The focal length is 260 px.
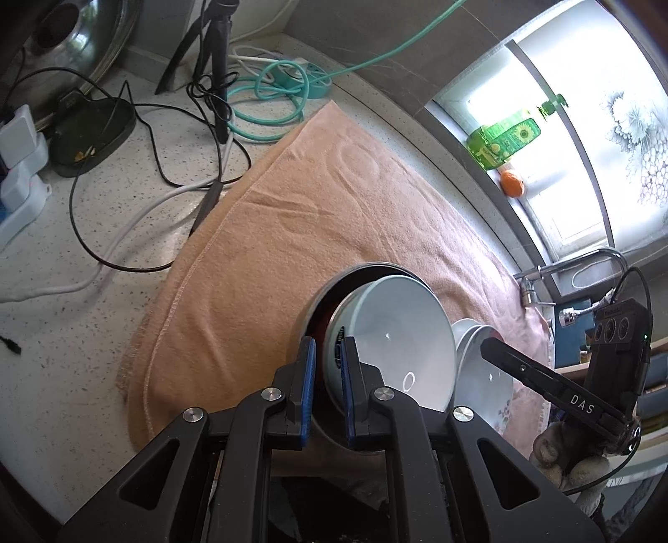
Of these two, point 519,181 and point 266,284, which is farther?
point 519,181

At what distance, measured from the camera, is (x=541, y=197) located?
57.3 centimetres

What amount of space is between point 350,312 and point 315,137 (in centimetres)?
25.9

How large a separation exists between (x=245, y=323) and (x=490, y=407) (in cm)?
34.2

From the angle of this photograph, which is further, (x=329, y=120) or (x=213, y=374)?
(x=329, y=120)

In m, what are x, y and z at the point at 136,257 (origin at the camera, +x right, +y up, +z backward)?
(-0.181, 0.019, -0.192)

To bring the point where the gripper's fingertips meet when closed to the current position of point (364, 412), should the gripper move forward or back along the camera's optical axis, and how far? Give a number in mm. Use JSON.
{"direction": "back", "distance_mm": 59}

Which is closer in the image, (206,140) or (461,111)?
(206,140)

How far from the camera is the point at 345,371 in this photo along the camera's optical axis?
3.61 inches

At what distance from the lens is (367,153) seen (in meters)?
0.34

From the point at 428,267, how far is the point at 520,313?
350mm

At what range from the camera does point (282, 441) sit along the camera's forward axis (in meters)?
0.07

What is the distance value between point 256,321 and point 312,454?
5.17 inches

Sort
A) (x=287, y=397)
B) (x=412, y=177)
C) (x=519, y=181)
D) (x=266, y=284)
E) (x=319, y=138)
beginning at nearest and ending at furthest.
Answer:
1. (x=287, y=397)
2. (x=266, y=284)
3. (x=319, y=138)
4. (x=412, y=177)
5. (x=519, y=181)

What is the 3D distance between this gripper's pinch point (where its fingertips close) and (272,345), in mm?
91

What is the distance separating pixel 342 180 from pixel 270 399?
27.4 cm

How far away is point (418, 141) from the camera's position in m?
0.49

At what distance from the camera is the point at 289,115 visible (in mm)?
320

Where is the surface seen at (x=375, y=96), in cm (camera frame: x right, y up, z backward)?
(9.6, 38.1, -43.8)

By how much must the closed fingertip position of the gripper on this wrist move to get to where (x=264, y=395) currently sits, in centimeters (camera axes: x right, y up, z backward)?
(-2.2, -0.4, 5.3)

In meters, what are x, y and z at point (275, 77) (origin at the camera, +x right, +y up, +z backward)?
(-0.094, 0.348, -0.340)

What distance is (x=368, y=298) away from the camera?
14.7cm

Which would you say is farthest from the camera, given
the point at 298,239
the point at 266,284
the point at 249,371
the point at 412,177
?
the point at 412,177

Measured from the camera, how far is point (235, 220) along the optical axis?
0.708ft

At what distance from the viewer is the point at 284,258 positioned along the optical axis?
0.23 meters

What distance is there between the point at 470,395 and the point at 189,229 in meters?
0.39

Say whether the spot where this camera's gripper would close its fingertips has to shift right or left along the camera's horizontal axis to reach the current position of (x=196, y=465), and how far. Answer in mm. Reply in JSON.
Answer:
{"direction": "left", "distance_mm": 35}
